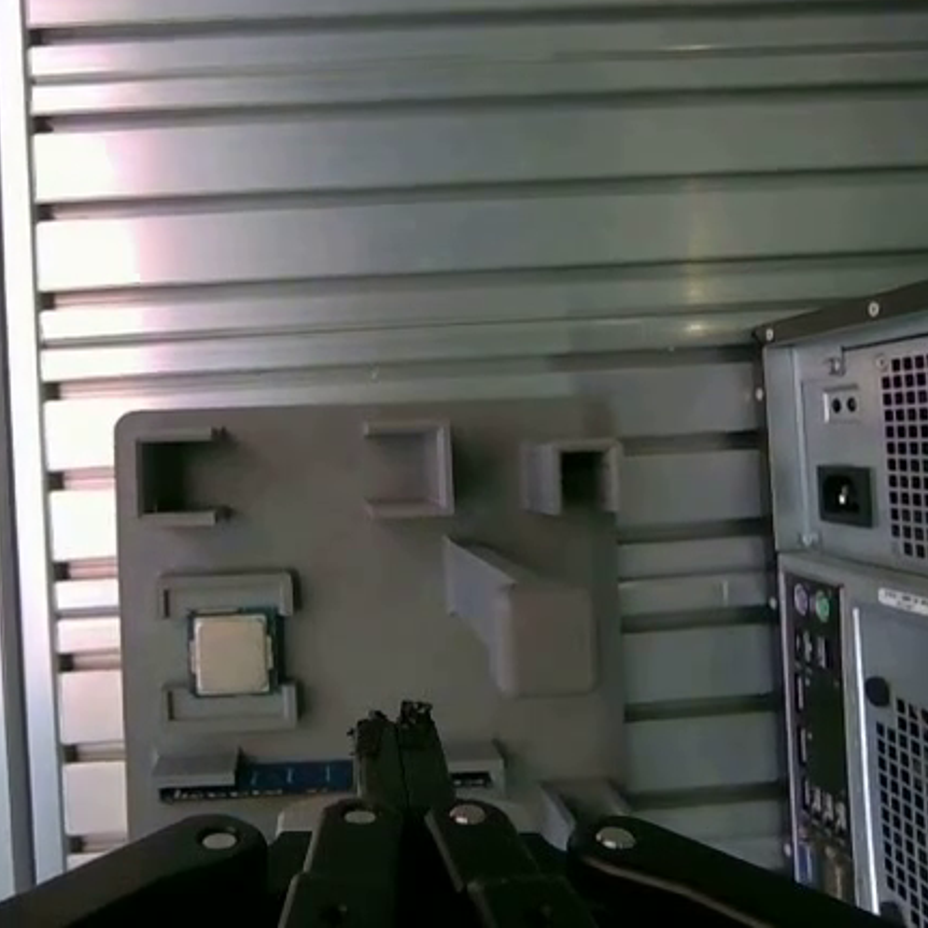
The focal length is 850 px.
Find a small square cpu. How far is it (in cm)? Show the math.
Location: (233, 659)
Edge pixels: (190, 654), (276, 654)
Apparent span = 276 - 190 = 86 px
Actual span ≈ 3.6 cm
Depth = focal length · actual span / apparent span = 850 · 3.6 / 86 = 35.6 cm
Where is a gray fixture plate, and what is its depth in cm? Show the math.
Location: (373, 638)
Edge pixels: (120, 624), (617, 601)
Apparent span = √((617 - 120)² + (624 - 601)²) = 498 px
Actual span ≈ 21.8 cm
Depth = focal length · actual span / apparent span = 850 · 21.8 / 498 = 37.2 cm
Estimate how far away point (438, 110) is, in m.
0.39
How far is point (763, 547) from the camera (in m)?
0.39
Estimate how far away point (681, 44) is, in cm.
39.2
